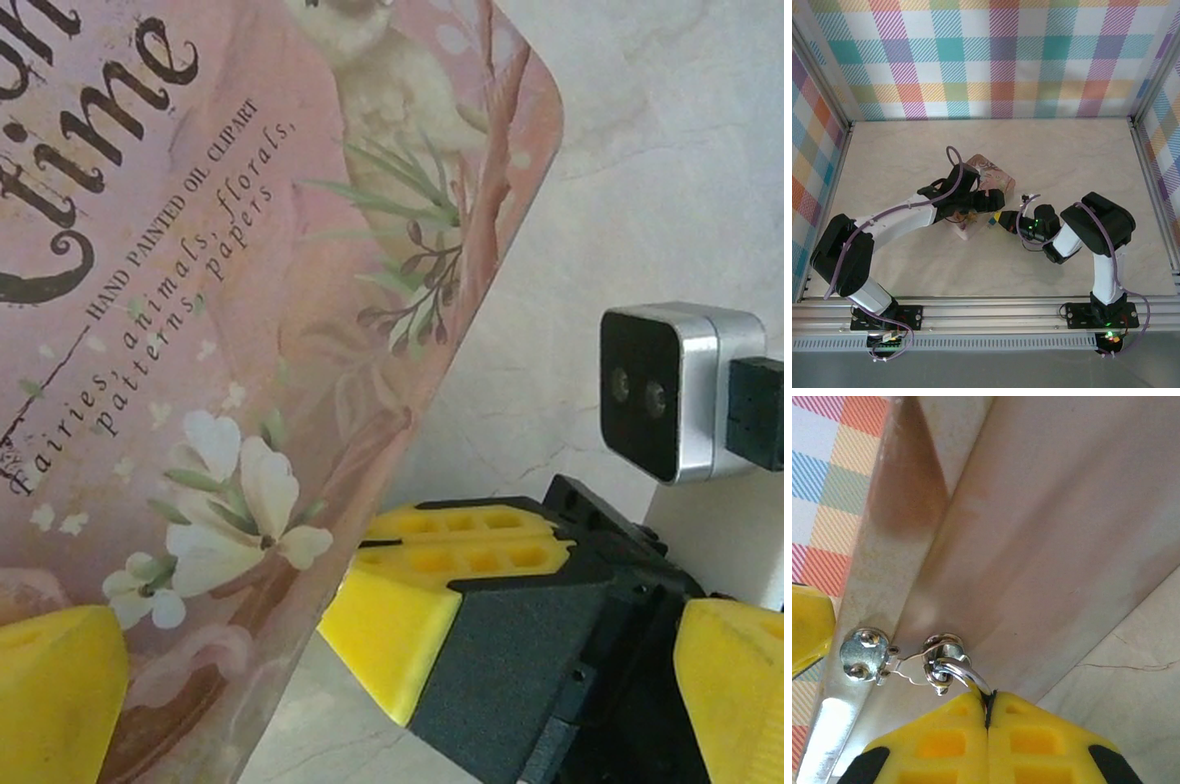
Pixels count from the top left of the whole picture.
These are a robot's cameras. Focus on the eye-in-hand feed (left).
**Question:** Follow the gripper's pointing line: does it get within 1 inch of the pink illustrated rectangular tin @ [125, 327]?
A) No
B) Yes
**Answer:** A) No

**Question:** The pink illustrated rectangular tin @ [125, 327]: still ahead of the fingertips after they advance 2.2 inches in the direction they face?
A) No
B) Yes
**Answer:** A) No

